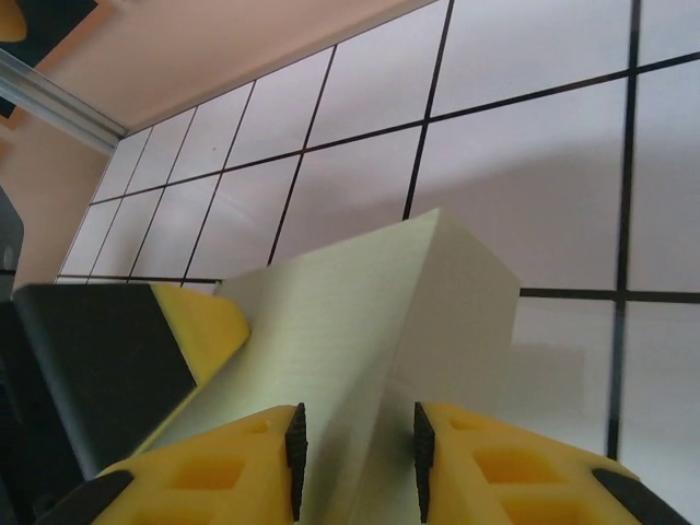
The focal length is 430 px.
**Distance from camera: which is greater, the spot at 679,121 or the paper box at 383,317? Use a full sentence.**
Between the spot at 679,121 and the paper box at 383,317, the more distant from the lens is the spot at 679,121.

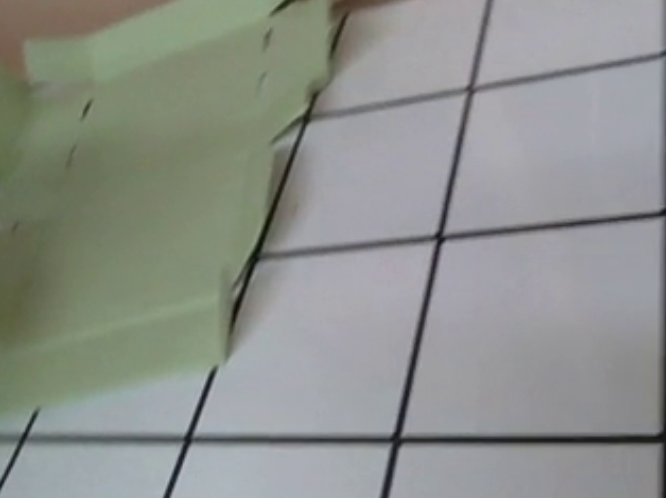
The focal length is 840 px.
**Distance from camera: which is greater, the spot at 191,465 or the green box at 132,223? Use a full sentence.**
Between the spot at 191,465 and the green box at 132,223, the more distant from the lens is the green box at 132,223.

